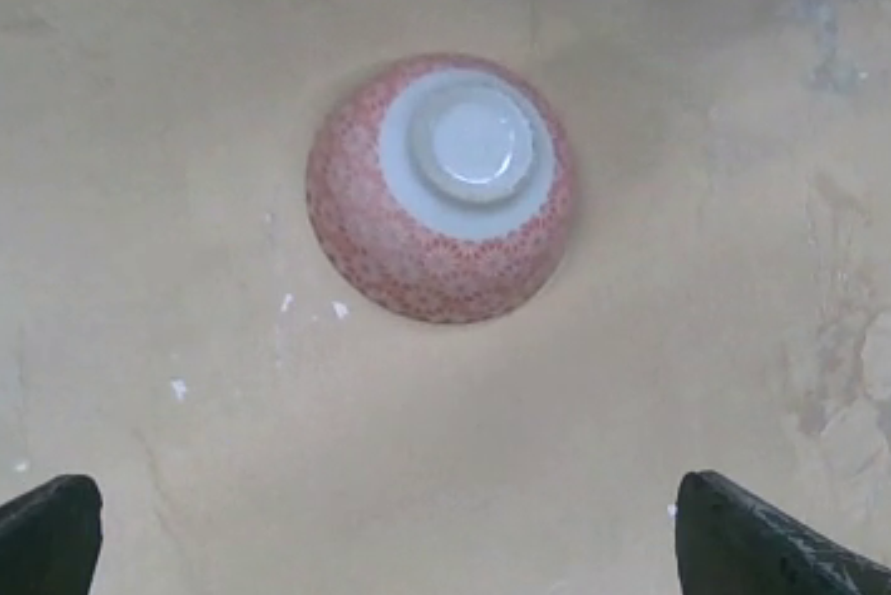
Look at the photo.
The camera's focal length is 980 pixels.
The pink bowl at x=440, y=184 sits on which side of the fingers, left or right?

right

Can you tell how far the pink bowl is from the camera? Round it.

36cm

